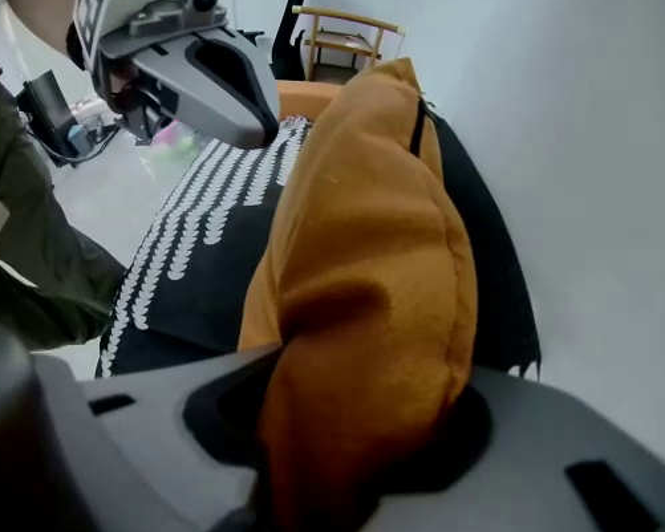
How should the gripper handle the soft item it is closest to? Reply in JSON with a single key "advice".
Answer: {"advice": "Pinch a good fold of the fabric firmly, then lift slowly so it doesn't slip out."}
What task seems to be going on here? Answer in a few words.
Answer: Picking up or placing a cushion
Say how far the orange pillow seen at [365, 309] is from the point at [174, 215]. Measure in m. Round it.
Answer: 0.54 m.
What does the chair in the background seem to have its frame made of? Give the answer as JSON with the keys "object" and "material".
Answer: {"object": "chair frame", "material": "wood"}
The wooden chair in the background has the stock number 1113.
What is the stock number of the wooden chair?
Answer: The wooden chair's stock number is 1113.
